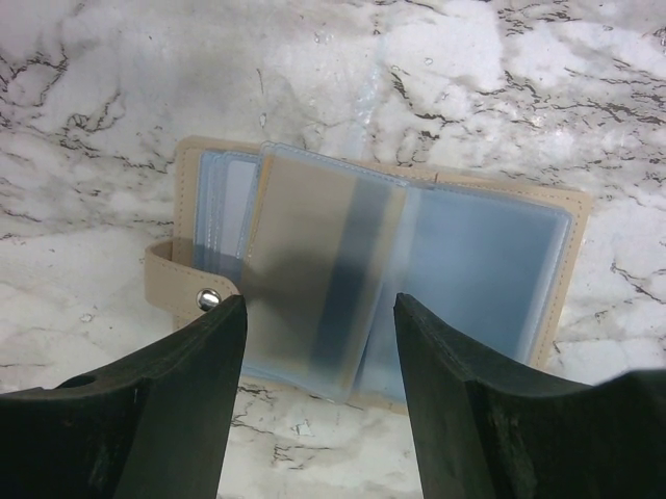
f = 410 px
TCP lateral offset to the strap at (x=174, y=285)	Left by 57 mm
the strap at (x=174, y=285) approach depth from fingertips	11 mm
